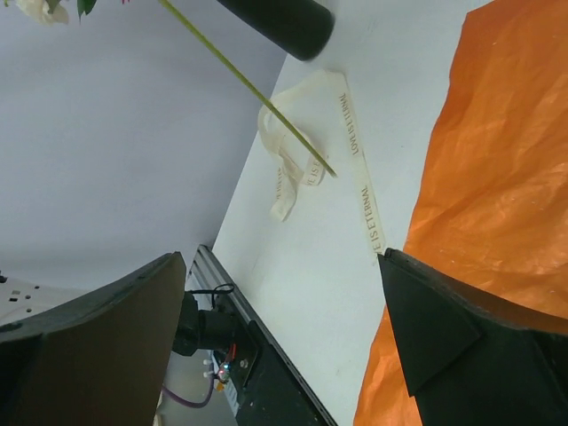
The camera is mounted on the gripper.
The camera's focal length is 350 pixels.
Give the pixel coordinates of the paper. Answer: (497, 177)
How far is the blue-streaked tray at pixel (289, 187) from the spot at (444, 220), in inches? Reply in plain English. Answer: I can't tell, because I don't see any blue-streaked tray.
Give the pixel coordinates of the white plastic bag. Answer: I can't see the white plastic bag here.
